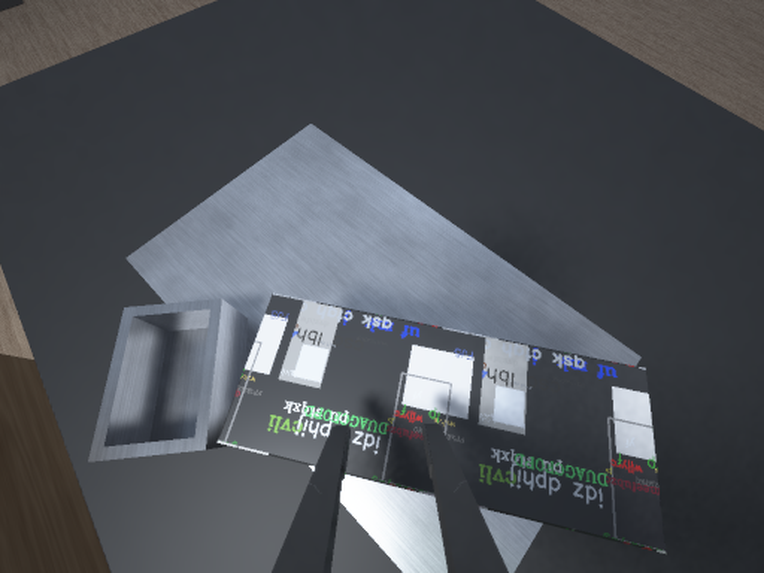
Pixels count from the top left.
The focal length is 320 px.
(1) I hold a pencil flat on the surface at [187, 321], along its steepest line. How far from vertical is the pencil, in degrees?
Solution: 1
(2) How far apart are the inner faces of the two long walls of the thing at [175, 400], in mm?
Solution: 48
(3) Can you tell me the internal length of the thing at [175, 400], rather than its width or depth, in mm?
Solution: 73
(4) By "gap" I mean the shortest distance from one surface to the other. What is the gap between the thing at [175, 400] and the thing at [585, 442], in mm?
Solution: 30
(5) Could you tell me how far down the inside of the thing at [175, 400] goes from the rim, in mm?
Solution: 36
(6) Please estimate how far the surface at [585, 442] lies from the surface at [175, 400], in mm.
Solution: 234
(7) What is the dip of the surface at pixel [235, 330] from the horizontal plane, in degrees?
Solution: 90
